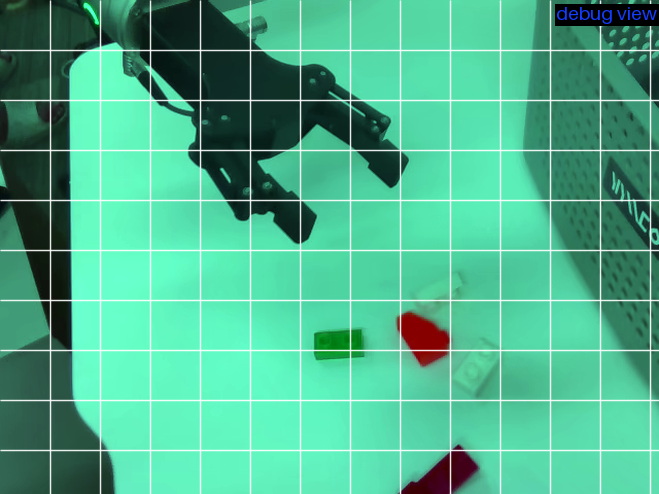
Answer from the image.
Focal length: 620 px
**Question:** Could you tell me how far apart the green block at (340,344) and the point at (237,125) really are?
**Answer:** About 15.2 cm apart.

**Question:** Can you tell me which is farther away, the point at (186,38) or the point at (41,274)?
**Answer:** The point at (41,274).

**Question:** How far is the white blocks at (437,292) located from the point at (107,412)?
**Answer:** Looks like 22.6 cm.

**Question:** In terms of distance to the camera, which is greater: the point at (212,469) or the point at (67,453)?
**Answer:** The point at (67,453) is further.

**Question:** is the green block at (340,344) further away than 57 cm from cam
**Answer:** no

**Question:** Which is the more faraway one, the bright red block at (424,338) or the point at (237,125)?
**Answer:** The bright red block at (424,338) is the more distant one.

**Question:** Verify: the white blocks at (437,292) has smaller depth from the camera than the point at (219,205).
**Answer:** yes

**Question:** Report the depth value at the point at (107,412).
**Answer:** That's 40.5 cm.

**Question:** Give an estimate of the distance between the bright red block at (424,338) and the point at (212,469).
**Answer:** I'd say 14.9 cm.

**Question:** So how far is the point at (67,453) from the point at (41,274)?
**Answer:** roughly 24.7 cm

